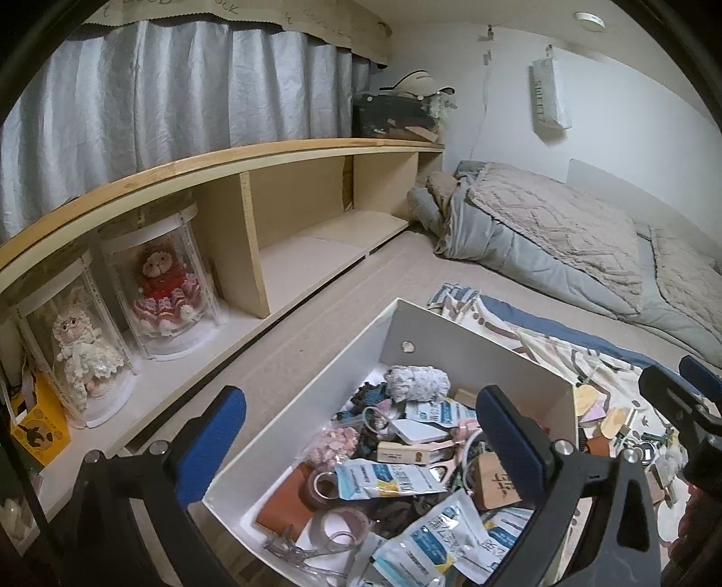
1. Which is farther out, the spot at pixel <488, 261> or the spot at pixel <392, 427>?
The spot at pixel <488, 261>.
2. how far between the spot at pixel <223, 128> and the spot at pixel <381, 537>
0.820 metres.
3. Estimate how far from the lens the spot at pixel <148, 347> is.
0.357 metres.
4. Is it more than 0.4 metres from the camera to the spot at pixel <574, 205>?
Yes.
